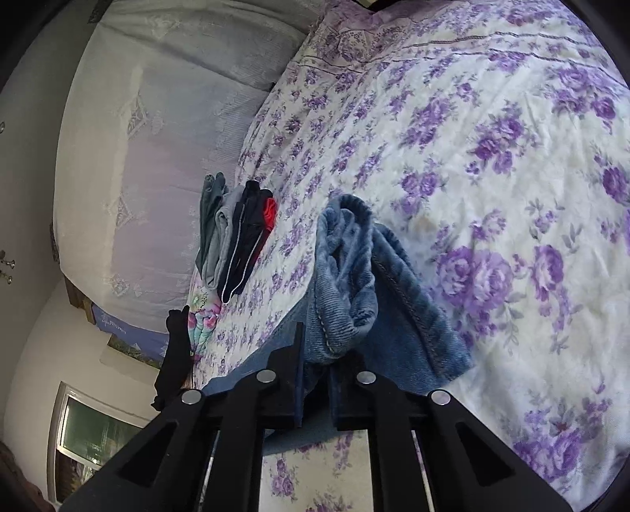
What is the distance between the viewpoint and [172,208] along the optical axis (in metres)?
0.882

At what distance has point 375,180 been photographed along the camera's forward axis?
22.2cm

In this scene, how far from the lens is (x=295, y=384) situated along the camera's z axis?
0.251ft

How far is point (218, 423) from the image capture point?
0.063 metres

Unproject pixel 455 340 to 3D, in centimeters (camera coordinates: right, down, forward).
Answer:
(6.5, 3.4, 9.7)

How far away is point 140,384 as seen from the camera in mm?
1477

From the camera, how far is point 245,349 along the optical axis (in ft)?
1.386

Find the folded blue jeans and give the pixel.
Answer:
(354, 288)

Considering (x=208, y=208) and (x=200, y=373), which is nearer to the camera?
(x=208, y=208)

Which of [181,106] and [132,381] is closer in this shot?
[181,106]

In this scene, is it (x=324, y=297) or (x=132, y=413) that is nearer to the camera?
(x=324, y=297)

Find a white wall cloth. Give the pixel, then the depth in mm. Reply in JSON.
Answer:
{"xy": [158, 138], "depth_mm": 679}

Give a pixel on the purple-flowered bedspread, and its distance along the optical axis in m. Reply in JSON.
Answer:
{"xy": [491, 138], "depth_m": 0.106}

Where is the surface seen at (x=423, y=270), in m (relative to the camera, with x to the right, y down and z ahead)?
(0.064, 0.001, 0.135)

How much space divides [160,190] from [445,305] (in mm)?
1067

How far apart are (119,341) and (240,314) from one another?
190.7cm

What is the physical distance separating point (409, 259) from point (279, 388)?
113 millimetres

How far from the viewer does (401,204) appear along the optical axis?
0.174 m

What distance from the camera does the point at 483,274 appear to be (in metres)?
0.097

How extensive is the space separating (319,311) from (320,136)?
0.500 meters
